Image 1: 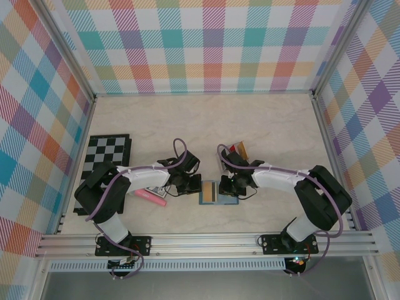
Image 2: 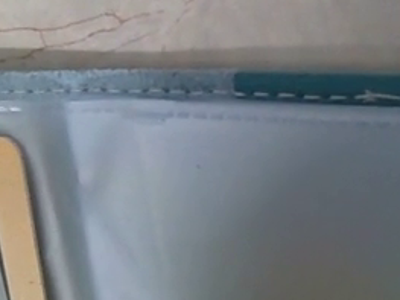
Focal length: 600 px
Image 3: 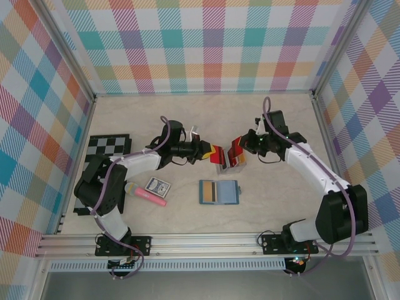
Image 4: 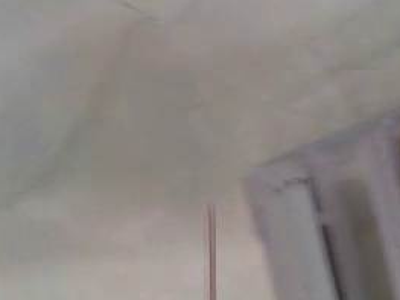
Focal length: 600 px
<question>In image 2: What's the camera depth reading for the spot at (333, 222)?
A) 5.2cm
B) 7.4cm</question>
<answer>B</answer>
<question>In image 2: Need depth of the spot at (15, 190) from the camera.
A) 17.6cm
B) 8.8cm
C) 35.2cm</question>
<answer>B</answer>
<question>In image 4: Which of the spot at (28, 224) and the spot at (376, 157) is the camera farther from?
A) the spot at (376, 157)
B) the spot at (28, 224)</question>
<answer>B</answer>
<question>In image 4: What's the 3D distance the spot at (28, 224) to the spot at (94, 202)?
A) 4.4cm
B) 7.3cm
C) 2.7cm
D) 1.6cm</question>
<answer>B</answer>
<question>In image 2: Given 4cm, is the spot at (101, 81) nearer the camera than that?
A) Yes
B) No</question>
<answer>B</answer>
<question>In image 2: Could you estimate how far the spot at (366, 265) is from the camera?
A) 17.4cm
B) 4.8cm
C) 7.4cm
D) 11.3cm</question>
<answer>C</answer>
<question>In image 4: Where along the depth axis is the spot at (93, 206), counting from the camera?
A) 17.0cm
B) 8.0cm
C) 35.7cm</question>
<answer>C</answer>
